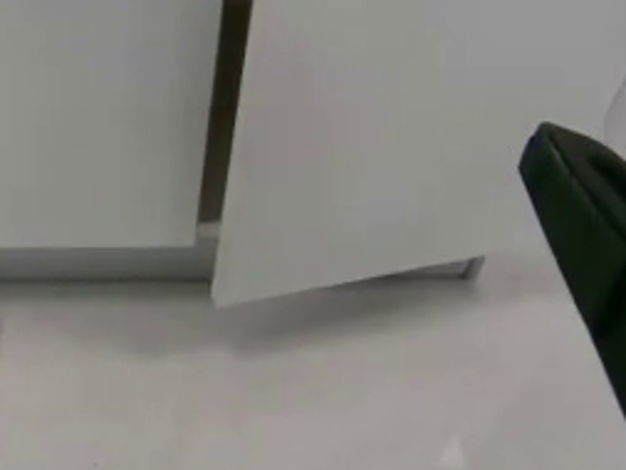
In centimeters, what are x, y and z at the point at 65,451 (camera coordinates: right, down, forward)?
(-24.4, 21.5, 77.6)

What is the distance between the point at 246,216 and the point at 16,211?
23.2cm

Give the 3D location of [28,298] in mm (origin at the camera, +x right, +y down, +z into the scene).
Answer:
(-320, 73, 877)

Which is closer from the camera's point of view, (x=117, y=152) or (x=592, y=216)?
(x=592, y=216)

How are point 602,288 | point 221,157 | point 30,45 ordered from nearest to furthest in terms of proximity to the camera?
1. point 602,288
2. point 30,45
3. point 221,157

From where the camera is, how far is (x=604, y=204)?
116 millimetres

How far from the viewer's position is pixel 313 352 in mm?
916

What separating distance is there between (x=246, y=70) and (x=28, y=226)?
0.903 ft

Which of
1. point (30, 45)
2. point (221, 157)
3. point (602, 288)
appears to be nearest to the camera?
point (602, 288)

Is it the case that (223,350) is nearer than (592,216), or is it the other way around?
(592,216)

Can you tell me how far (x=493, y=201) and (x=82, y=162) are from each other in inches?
16.51

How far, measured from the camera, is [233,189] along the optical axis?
0.799 m

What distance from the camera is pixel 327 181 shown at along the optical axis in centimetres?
81.7

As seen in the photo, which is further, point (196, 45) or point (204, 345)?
point (204, 345)

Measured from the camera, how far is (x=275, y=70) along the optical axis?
0.721m

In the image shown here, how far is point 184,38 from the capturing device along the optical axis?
2.264 ft

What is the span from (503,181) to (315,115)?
0.216m

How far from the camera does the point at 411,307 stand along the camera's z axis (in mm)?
985

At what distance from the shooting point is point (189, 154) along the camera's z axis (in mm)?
773

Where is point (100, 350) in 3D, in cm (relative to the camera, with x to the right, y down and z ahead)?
(-23.1, 12.6, 85.7)

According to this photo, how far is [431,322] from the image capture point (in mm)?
975

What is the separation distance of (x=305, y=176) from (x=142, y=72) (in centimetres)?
19.8

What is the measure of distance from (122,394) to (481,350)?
409 millimetres
